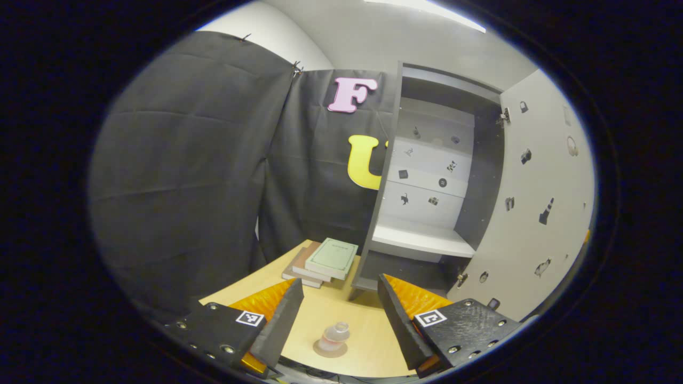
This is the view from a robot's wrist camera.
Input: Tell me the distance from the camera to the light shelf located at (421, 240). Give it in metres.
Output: About 0.489 m
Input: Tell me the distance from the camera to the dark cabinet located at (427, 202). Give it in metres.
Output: About 0.687 m
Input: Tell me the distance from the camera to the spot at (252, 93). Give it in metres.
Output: About 0.767 m
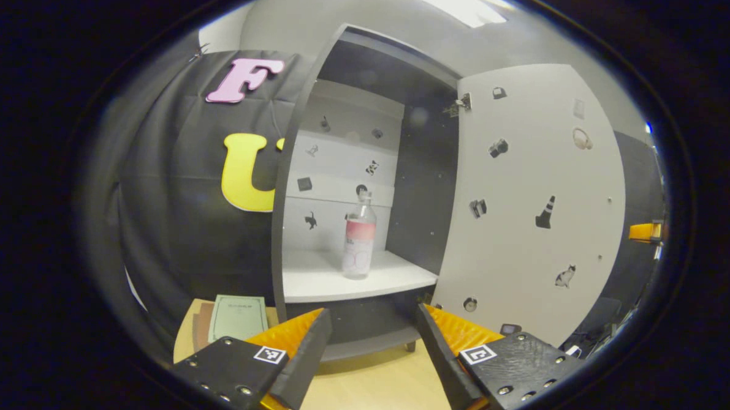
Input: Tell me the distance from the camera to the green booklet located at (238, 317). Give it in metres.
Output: About 0.396 m
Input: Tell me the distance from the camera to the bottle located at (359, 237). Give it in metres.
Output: About 0.399 m
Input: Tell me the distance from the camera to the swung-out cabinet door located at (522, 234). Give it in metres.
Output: About 0.264 m
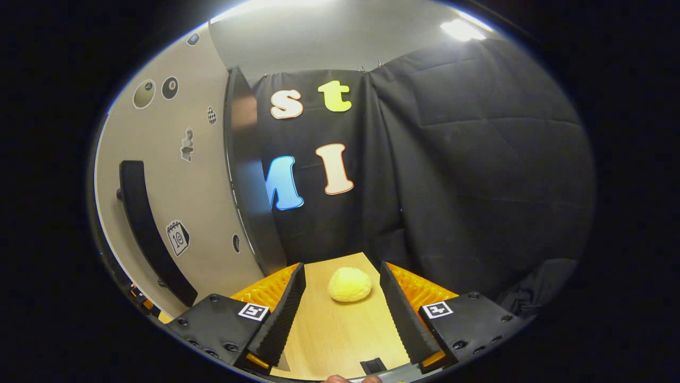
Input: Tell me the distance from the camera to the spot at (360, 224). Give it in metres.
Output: About 0.922 m
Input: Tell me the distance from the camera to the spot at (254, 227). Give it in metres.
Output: About 0.361 m
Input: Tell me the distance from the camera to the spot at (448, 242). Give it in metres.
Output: About 0.639 m
